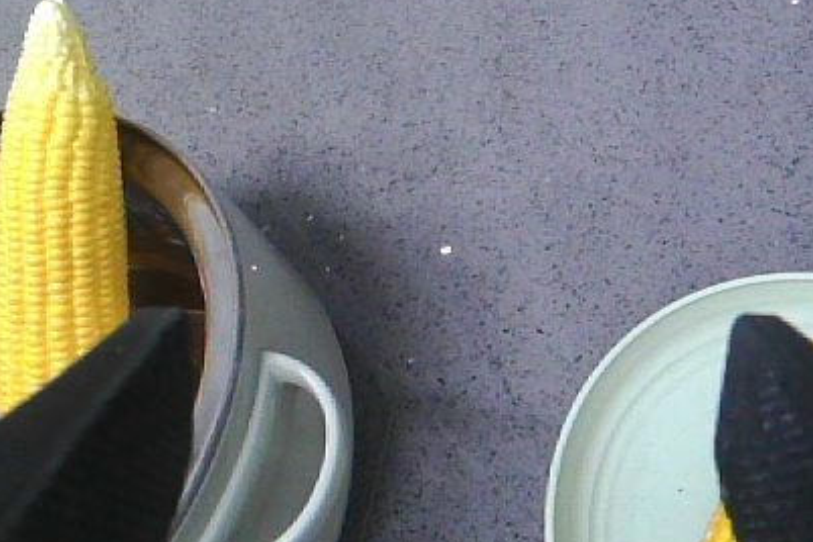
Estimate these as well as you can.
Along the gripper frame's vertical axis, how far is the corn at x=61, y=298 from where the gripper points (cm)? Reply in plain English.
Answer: The up/down move of the end effector in its own frame that lines it up with the corn at x=61, y=298 is 11.0 cm down.
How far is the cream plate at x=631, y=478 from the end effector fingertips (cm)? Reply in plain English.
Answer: The cream plate at x=631, y=478 lies roughly 29.6 cm from the fingertips.
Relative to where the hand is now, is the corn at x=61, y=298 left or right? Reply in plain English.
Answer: The lateral correction needed for the corn at x=61, y=298 is to the left.
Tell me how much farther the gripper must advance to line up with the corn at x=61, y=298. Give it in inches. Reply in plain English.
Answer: Moving straight along its axis, the tool tip reaches the level of the corn at x=61, y=298 after 8.2 in.
